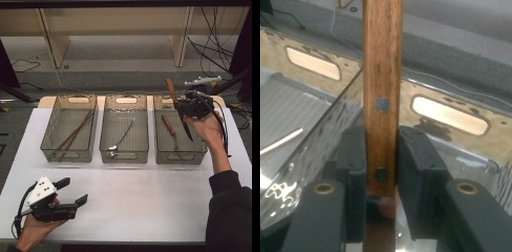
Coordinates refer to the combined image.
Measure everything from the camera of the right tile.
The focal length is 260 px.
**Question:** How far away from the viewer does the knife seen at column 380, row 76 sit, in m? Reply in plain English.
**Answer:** The camera is separated from the knife seen at column 380, row 76 by 0.086 metres.

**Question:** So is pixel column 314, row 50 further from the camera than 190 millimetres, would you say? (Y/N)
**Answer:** Y

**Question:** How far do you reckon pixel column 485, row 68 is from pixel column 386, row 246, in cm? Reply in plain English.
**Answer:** The distance of pixel column 485, row 68 from pixel column 386, row 246 is about 141.6 centimetres.

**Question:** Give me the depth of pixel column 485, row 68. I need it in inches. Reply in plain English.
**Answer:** The estimated depth of pixel column 485, row 68 from the camera is 54.1 inches.

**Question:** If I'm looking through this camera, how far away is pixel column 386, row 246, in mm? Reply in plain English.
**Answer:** The range from the camera to pixel column 386, row 246 is 91 millimetres.

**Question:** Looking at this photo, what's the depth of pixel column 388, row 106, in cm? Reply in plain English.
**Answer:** From the lens, pixel column 388, row 106 is about 8.7 centimetres away.

